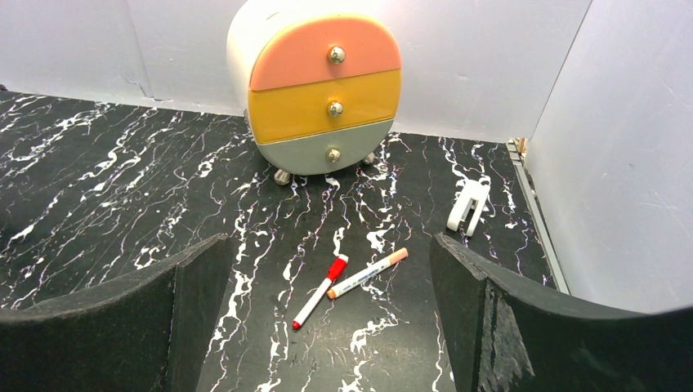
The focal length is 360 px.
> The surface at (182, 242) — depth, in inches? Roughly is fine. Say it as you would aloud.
Nineteen inches.
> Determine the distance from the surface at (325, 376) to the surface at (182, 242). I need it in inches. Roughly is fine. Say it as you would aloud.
Ten inches.
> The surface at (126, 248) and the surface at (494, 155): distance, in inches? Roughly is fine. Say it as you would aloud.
Twenty-four inches.
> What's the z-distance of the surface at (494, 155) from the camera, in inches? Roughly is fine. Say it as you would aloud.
Twenty-six inches.
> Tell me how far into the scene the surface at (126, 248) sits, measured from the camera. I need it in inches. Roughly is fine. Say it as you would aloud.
Eighteen inches.
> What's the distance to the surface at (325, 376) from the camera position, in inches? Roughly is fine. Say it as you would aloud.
Fourteen inches.
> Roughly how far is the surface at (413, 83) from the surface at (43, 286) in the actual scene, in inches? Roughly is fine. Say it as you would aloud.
Twenty-five inches.
